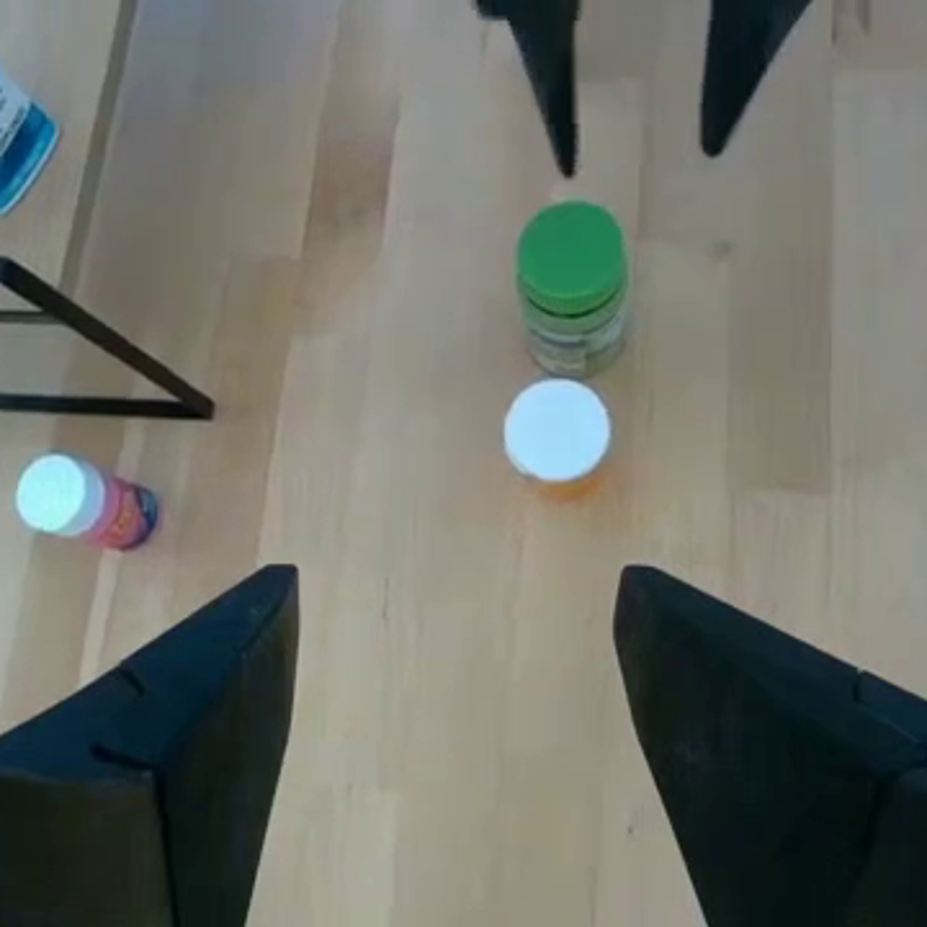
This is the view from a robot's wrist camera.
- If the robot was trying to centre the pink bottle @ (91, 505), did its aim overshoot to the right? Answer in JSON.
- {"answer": "yes"}
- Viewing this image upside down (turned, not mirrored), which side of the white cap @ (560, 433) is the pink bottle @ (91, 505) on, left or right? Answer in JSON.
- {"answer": "right"}
